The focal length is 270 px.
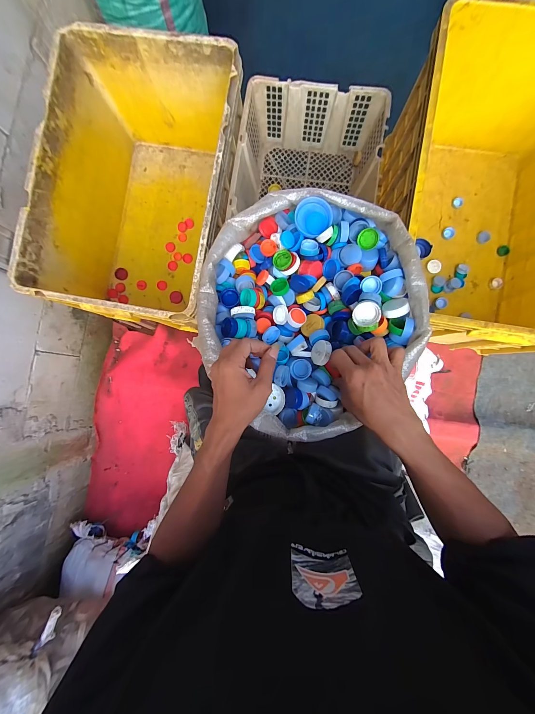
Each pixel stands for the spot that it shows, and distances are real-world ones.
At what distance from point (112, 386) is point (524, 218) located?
167.1 centimetres

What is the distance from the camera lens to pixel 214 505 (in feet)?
1.058

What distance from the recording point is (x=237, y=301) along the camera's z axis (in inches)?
17.47

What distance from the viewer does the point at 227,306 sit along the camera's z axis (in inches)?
17.51

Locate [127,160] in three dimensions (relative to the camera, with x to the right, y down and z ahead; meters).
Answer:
(-0.447, -0.626, 0.878)

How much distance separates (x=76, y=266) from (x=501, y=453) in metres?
1.799

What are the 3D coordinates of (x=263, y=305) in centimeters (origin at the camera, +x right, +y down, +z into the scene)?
(-0.6, -8.6, 45.2)

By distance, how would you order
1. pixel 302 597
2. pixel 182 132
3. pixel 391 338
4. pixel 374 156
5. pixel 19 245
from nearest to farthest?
1. pixel 302 597
2. pixel 391 338
3. pixel 19 245
4. pixel 374 156
5. pixel 182 132

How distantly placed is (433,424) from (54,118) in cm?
162.6

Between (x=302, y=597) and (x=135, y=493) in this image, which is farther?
(x=135, y=493)

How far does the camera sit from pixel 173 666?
227mm

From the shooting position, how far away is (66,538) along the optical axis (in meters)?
1.247

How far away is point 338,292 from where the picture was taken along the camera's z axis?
0.430 m

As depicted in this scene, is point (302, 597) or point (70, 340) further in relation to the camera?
point (70, 340)

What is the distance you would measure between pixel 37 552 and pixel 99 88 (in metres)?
1.642

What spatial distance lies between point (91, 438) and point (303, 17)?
2.244 metres

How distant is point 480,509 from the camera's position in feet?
1.047

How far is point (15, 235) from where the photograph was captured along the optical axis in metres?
0.604

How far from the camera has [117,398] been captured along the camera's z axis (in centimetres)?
133.5

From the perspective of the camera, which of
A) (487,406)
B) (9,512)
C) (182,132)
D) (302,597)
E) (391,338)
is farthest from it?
(487,406)

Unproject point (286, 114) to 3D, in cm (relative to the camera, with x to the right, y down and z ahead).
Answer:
(5.2, -65.8, 74.6)

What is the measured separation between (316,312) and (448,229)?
0.626m

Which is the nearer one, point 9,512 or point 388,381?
point 388,381
